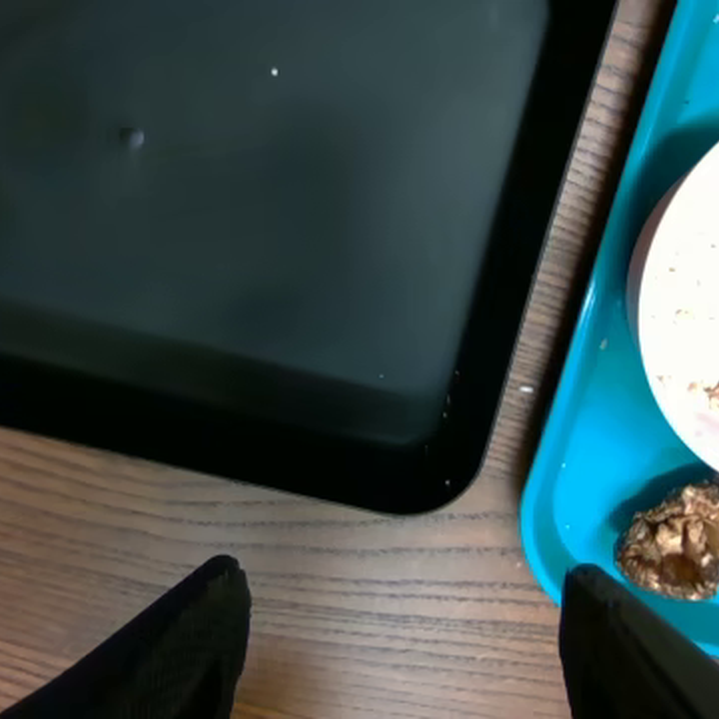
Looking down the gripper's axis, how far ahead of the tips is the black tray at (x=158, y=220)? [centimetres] The axial distance from the jaws to the black tray at (x=158, y=220) is 14.7 cm.
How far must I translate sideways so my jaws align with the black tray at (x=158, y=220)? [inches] The left-right offset of the black tray at (x=158, y=220) with respect to the end effector is 3.3 in to the left.
